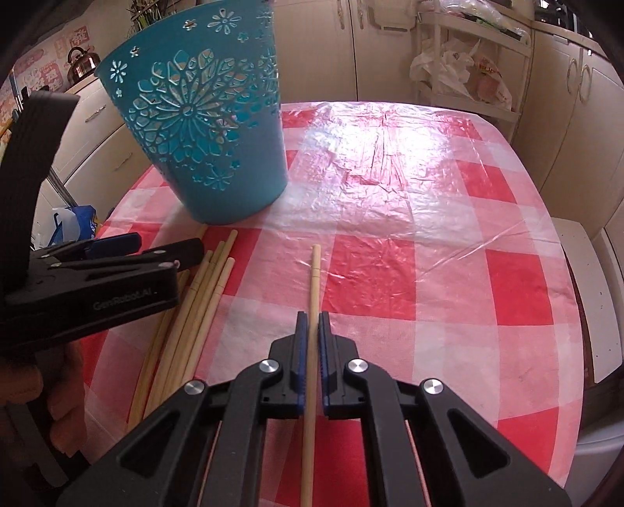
The z-distance from the camera to pixel (480, 376) is 9.5 cm.
In this image, the depth of pixel (311, 253) is roughly 15.8 cm.
From the viewpoint, pixel (288, 130) is farther than pixel (472, 226) by approximately 11.4 cm.
Measured in 3D, the distance from pixel (139, 358) to pixel (480, 376) is 21.5 cm.
Pixel (329, 363) is at a depth of 8.0 cm.
From where the picture was taken, pixel (294, 224) is about 17.4 cm away.
From where the picture was taken, pixel (139, 358) is about 12.5 cm away.
